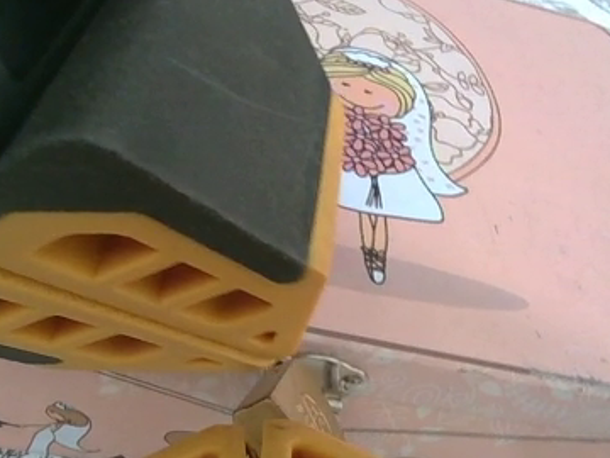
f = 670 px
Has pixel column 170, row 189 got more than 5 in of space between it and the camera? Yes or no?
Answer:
No
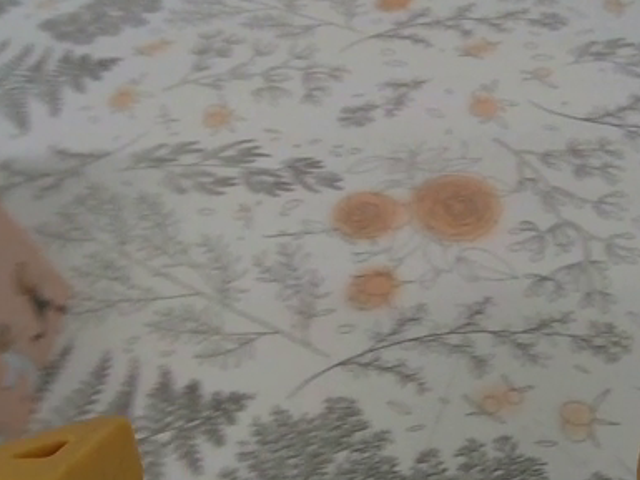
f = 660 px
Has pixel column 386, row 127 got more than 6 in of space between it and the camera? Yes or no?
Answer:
Yes
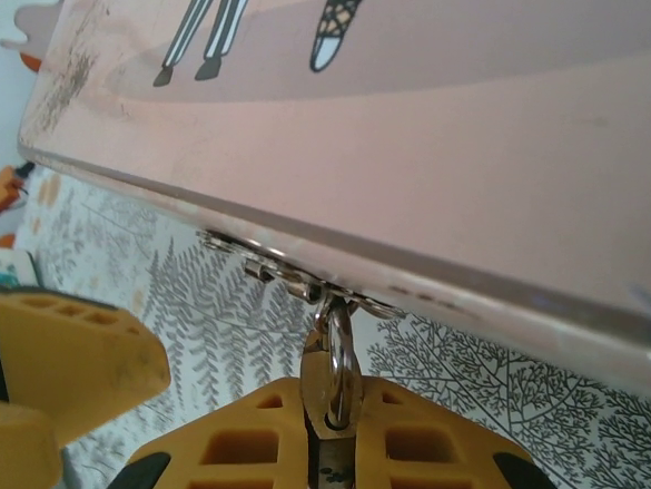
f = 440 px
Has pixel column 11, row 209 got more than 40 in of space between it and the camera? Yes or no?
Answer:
No
